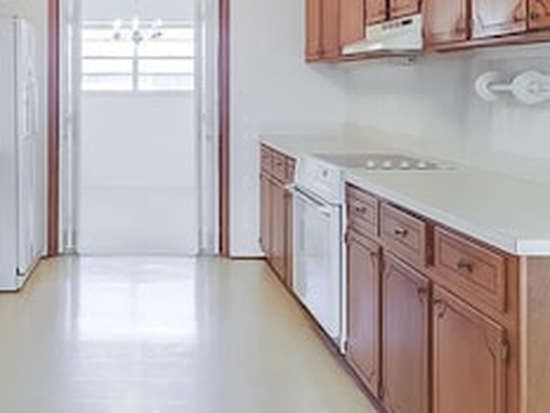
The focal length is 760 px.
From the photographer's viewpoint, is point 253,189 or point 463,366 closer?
point 463,366

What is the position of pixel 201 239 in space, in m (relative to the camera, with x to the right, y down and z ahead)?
(-0.55, 0.23, 5.67)

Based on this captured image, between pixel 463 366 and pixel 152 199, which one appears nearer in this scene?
pixel 463 366

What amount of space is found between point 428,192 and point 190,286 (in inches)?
94.0

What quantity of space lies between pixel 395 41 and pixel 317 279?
1.15 metres

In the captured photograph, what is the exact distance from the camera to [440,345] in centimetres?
249

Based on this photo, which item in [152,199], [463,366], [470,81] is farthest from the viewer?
[152,199]

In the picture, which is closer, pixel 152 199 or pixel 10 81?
pixel 10 81

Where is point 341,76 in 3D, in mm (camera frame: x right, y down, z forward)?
(448, -925, 5471)

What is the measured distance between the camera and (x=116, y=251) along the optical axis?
5.70 metres

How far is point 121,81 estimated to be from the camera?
352 inches

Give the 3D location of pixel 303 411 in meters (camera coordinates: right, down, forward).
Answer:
(0.08, 0.76, 3.12)

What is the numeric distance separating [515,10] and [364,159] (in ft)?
4.62

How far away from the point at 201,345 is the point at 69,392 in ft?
2.59

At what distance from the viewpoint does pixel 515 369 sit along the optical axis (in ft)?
6.77

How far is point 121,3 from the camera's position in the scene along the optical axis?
857cm

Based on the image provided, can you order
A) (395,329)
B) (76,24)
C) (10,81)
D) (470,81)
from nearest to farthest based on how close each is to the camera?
(395,329)
(470,81)
(10,81)
(76,24)

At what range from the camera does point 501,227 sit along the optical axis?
2.09 metres

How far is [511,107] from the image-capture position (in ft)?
10.6

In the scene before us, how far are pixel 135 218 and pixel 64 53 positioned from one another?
230cm

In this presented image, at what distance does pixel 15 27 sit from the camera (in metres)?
4.27

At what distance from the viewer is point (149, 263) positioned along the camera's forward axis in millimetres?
5338

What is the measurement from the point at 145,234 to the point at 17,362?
302cm
